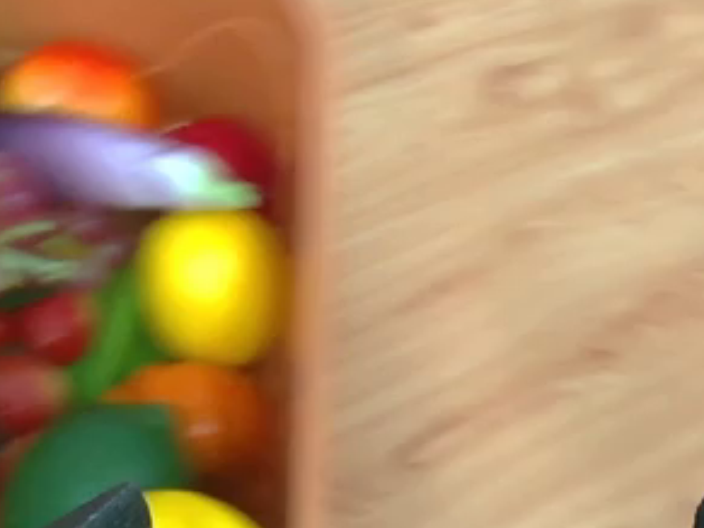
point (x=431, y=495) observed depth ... 19.4in
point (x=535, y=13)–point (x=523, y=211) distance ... 5.6in
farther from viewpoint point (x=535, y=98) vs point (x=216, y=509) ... Point (x=535, y=98)
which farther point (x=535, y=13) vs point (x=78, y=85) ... Point (x=535, y=13)
